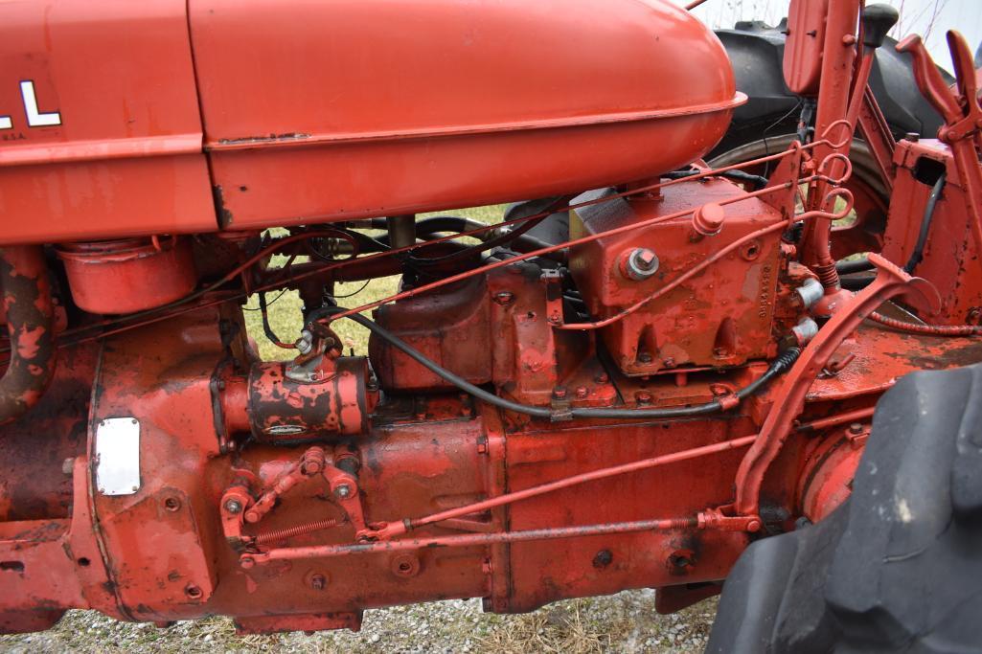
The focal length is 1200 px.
Q: What distance is the silver inspection plate at (117, 456) from the camera at, in m? Reply in plain English.
A: The silver inspection plate at (117, 456) has a depth from the camera of 1.75 meters.
Q: dist the spot at (848, 376) to the black rubber hose at (571, 413), in m? Reply in plain English.
A: Taking depth into account, the spot at (848, 376) and the black rubber hose at (571, 413) are 0.45 meters apart.
Q: Which is closer: the red metal rod at (544, 251), the spot at (22, 179)? Reply in plain English.
A: Between the spot at (22, 179) and the red metal rod at (544, 251), the nearer to the camera turns out to be the spot at (22, 179).
Q: how far between the coil spring at (296, 531) and the red metal rod at (544, 251)
Give it in m. Reply in plain English.
A: The estimated distance from the red metal rod at (544, 251) to the coil spring at (296, 531) is 0.57 meters.
Q: Out of the spot at (147, 192) and the spot at (715, 482), which one is the farther away? Reply in plain English.
A: Seen from the camera, of the spot at (147, 192) and the spot at (715, 482) the further one is the spot at (715, 482).
Q: Straight-line distance, the spot at (715, 482) to the silver inspection plate at (117, 456), in m? Reply in plain English.
A: As the crow flies, the spot at (715, 482) to the silver inspection plate at (117, 456) is 0.92 meters.
Q: depth of the black rubber hose at (571, 413)
Give it in m. Reply in plain English.
A: Along the camera's viewing axis, the black rubber hose at (571, 413) is 1.81 meters out.
Q: How far is the spot at (848, 376) from where the picture was taken, in m? Reply in plain English.
A: The spot at (848, 376) lies at roughly 1.88 meters from the camera.
